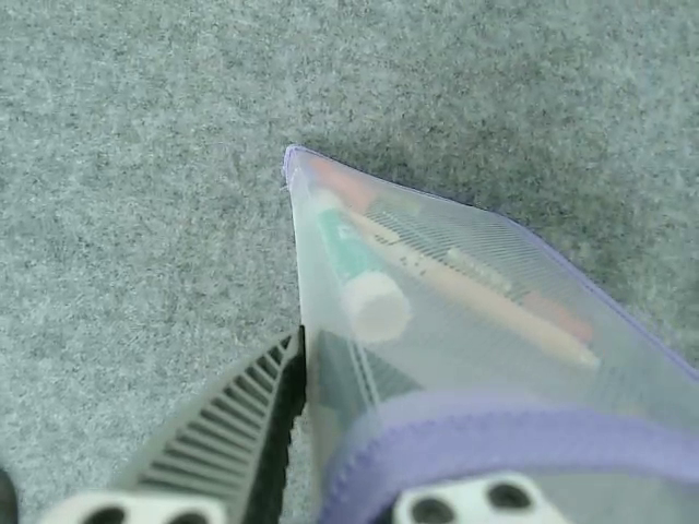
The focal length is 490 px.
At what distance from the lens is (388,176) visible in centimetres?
28.0

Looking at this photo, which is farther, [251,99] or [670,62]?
[670,62]

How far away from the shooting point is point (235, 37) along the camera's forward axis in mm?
271

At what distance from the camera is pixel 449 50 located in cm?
28.2

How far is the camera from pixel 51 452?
0.875 ft

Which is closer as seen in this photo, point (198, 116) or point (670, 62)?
point (198, 116)

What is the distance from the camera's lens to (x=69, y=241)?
265 mm

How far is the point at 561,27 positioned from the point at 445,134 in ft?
0.308

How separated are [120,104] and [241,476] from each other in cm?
24.2

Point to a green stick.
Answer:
[359, 278]

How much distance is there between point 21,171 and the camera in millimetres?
262

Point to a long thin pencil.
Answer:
(481,298)

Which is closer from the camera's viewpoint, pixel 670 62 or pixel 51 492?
pixel 51 492

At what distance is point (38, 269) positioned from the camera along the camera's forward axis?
26.4 centimetres

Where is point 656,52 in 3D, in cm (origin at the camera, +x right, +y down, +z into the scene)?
(18.4, -12.5, 29.4)

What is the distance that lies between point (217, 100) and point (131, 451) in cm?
19.7

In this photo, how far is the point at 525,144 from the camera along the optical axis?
287mm

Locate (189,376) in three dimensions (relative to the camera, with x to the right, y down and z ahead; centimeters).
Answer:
(-8.7, 6.3, 27.2)

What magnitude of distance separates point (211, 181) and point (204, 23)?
0.086 m
